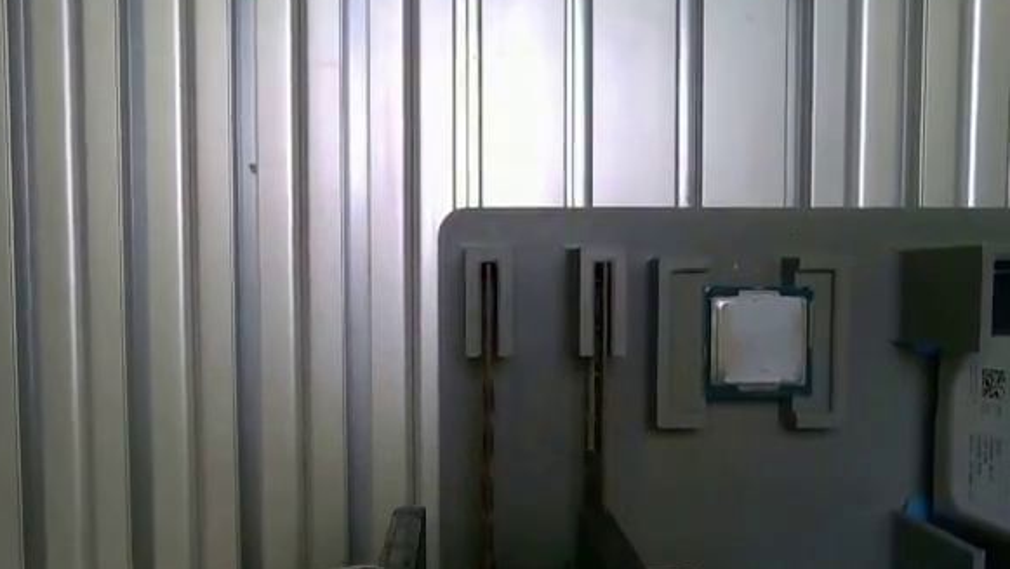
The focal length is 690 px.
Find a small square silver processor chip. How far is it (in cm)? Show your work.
Pixel: (757, 326)
Opposite edges: (759, 289), (759, 390)
Span in pixels = 390 - 289 = 101 px
Real span ~ 3.3 cm
Depth = focal length * real span / span in pixels = 690 * 3.3 / 101 = 22.5 cm
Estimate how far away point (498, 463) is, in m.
0.24
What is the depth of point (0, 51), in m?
0.24
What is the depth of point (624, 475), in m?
0.24
